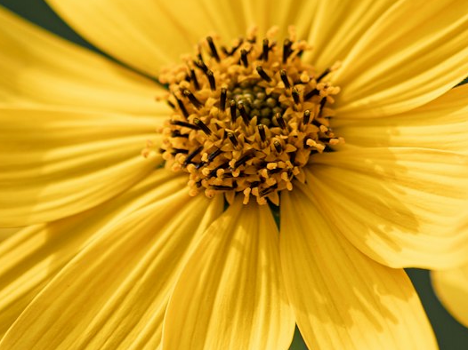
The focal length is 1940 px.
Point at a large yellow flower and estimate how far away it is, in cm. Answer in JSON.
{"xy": [225, 132], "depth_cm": 17.8}
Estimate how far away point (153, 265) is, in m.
0.169
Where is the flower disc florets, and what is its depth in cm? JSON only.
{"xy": [246, 116], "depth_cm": 18.2}
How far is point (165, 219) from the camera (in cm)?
17.5
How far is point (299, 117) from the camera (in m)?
0.178
